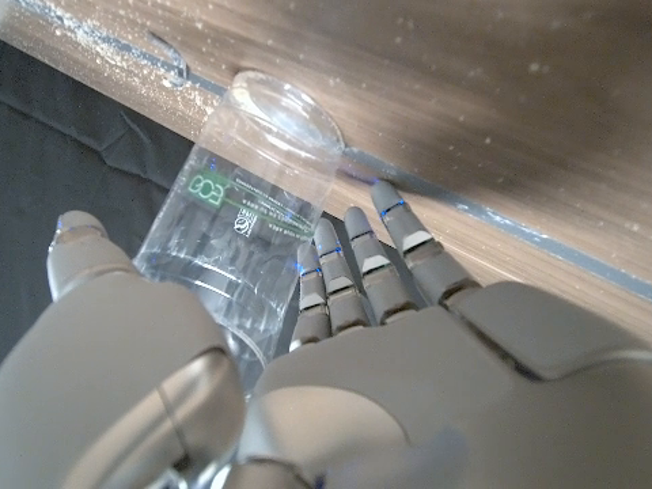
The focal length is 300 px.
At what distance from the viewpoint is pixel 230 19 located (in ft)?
0.33

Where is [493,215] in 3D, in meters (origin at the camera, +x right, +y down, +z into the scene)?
(0.074, -0.012, 0.145)

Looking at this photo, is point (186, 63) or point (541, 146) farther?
point (186, 63)

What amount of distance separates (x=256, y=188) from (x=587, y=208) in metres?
0.11

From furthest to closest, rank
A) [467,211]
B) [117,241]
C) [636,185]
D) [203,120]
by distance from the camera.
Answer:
[117,241]
[203,120]
[467,211]
[636,185]

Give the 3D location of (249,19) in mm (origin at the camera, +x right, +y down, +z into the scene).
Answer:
(-25, -66, 96)

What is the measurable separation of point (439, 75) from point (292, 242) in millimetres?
80

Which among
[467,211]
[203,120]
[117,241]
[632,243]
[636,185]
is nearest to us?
[636,185]

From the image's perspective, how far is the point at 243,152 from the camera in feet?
0.41

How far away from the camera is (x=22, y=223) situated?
21.78 inches

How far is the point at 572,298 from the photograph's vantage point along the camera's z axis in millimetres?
203

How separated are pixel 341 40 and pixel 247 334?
0.338ft

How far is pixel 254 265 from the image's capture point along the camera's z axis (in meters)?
0.13

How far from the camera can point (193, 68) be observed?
0.528 feet

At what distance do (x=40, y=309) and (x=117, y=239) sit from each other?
0.715 ft

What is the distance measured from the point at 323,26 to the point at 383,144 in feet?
0.19

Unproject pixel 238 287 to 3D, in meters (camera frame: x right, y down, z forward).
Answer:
(-0.037, 0.016, 0.122)

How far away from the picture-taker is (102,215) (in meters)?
0.51

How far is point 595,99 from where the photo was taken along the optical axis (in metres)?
0.07

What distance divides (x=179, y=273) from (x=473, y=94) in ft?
0.36

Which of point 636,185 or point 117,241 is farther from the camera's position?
point 117,241

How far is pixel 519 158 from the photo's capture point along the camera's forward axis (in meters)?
0.10

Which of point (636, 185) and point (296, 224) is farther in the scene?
point (296, 224)
